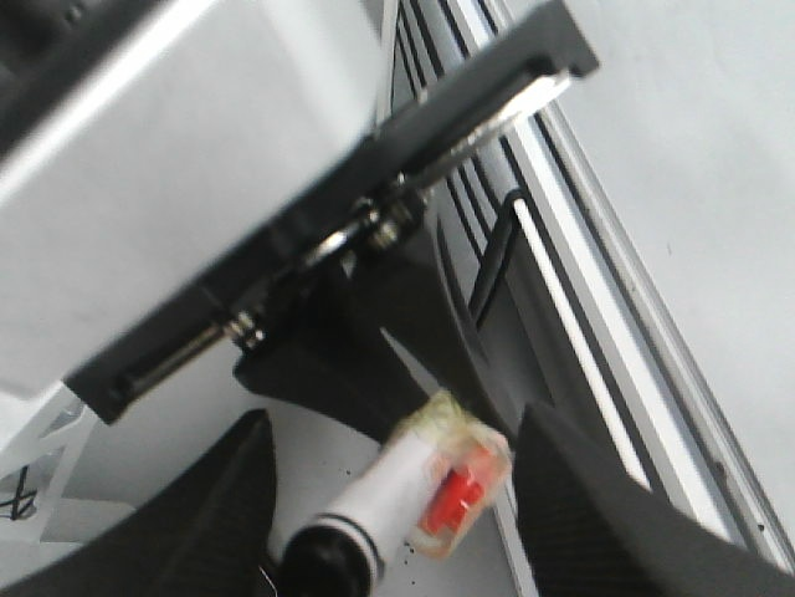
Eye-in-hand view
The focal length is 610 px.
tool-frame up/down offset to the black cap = down 0.7 cm
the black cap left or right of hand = left
